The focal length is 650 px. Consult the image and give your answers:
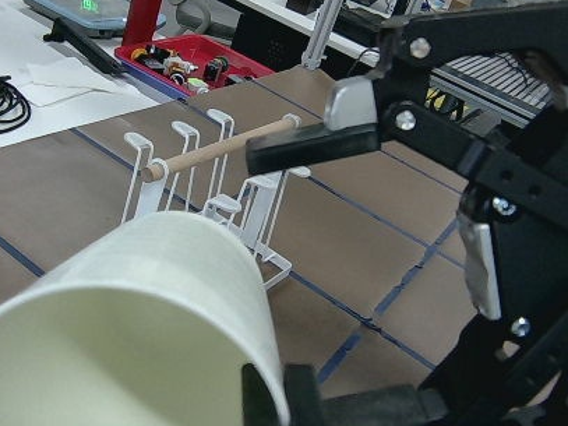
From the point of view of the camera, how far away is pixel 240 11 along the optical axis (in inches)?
86.09

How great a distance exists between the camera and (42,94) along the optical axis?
109.1 cm

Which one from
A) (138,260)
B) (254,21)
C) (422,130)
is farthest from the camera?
(254,21)

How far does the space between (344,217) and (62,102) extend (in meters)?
0.532

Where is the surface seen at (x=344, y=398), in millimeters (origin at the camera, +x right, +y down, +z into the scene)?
(20, 63, 226)

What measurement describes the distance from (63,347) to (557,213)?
149mm

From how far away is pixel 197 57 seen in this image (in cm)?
144.9

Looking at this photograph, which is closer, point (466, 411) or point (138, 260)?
point (138, 260)

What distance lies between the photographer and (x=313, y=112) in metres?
1.223

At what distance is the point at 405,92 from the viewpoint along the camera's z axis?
182 mm

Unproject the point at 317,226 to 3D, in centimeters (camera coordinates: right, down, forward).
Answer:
(4.5, 1.8, 88.3)

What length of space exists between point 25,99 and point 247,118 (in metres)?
0.374

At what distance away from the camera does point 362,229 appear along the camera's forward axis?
92.1 centimetres

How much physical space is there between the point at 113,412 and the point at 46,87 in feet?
3.368

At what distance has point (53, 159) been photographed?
800 millimetres

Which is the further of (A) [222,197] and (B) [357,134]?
(A) [222,197]

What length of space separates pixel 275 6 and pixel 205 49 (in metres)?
0.719

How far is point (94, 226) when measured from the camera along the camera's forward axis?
716 mm

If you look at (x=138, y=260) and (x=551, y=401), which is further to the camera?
(x=551, y=401)

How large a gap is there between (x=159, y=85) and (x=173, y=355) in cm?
107.9

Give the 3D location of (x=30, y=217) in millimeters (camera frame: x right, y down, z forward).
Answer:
(-277, 5, 692)

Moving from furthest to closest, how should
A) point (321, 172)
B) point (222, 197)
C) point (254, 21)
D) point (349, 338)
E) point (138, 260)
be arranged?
1. point (254, 21)
2. point (321, 172)
3. point (349, 338)
4. point (222, 197)
5. point (138, 260)

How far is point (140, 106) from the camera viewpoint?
1.183 meters
